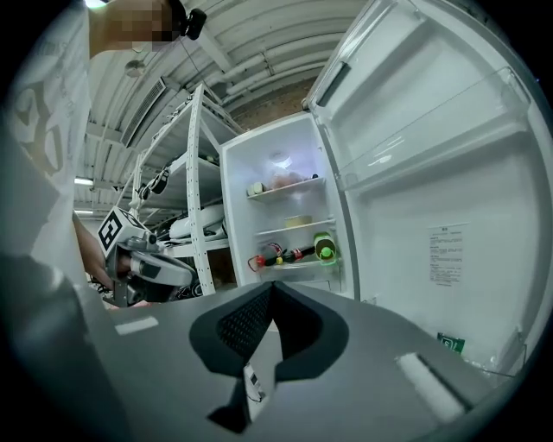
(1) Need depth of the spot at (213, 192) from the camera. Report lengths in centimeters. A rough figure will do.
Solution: Close to 102 centimeters.
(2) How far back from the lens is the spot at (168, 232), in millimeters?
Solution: Roughly 762 millimeters.
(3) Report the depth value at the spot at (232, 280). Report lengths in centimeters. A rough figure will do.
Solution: I'd estimate 110 centimeters.
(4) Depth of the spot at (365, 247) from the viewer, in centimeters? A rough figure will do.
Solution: I'd estimate 28 centimeters.
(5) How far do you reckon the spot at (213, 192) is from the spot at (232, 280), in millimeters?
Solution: Looks like 807 millimeters.
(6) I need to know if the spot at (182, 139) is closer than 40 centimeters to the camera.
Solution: Nope.
